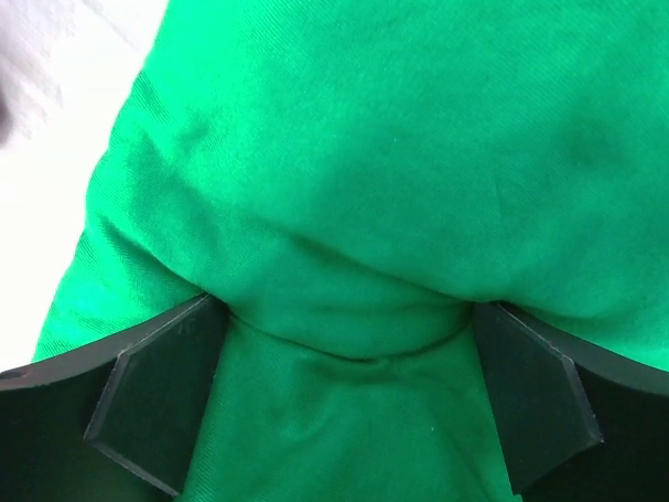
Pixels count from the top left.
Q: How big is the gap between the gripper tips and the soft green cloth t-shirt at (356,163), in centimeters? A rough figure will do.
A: ~6 cm
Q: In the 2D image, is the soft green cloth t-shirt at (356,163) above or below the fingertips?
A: above
